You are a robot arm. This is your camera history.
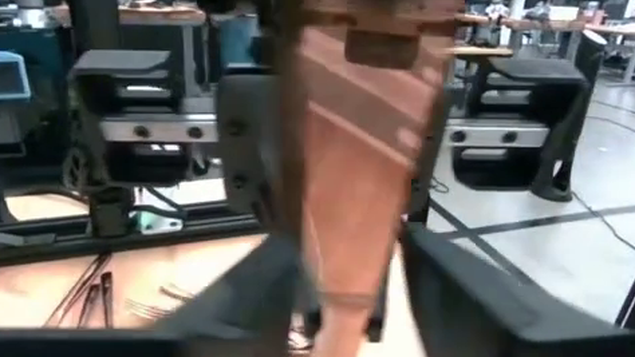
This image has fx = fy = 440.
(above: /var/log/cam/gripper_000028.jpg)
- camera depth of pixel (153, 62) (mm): 162
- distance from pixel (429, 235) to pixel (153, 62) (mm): 122
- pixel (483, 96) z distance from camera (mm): 174
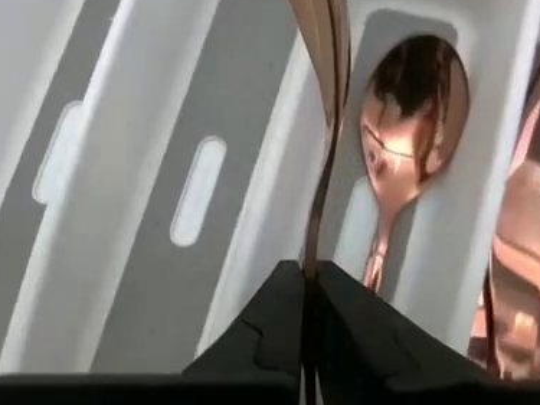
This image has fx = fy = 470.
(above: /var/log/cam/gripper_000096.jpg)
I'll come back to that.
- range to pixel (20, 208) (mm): 176
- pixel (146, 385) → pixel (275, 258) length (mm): 129
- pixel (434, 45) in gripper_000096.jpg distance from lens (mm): 155
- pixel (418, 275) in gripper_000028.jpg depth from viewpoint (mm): 93
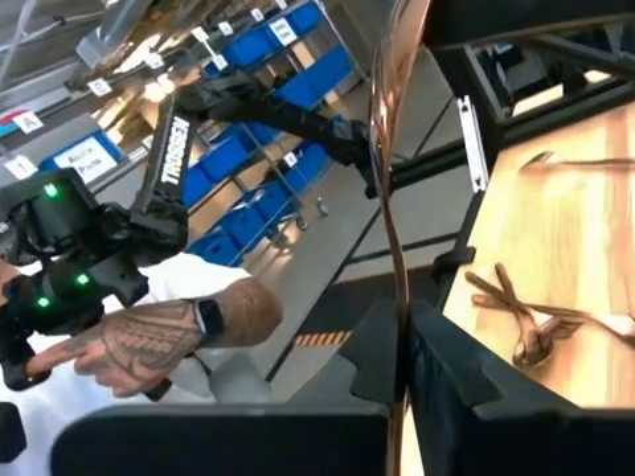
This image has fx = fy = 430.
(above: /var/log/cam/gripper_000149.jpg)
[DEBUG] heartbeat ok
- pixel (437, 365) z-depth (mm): 72
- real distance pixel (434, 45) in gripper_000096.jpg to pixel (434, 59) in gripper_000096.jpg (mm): 5
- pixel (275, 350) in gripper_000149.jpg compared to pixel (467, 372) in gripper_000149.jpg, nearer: pixel (467, 372) in gripper_000149.jpg
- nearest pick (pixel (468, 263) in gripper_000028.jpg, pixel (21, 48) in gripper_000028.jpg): pixel (468, 263) in gripper_000028.jpg
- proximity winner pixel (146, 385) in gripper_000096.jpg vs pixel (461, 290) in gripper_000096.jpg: pixel (146, 385) in gripper_000096.jpg
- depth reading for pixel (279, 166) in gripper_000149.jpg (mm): 3763
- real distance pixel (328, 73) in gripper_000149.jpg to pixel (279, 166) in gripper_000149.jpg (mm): 1266
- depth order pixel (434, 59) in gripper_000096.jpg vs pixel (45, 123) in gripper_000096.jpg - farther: pixel (45, 123) in gripper_000096.jpg
